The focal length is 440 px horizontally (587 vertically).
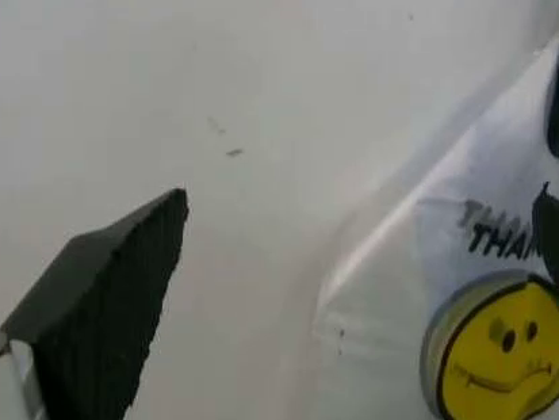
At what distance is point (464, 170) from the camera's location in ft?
0.998

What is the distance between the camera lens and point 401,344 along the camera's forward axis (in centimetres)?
32.7

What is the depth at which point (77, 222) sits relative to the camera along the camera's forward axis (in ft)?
1.083

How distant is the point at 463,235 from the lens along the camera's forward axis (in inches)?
12.33

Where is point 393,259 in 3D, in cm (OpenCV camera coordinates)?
(8.4, 2.7, 31.7)

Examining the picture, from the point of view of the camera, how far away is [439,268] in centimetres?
31.7

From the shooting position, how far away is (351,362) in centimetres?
32.9

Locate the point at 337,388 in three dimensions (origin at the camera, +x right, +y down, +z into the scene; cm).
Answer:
(4.5, 10.2, 33.2)

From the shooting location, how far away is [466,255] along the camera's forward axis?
0.317 m

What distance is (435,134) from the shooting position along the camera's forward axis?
0.317 m

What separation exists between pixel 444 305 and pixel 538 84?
0.138m

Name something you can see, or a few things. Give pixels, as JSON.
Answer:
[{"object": "bag", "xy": [486, 352]}]
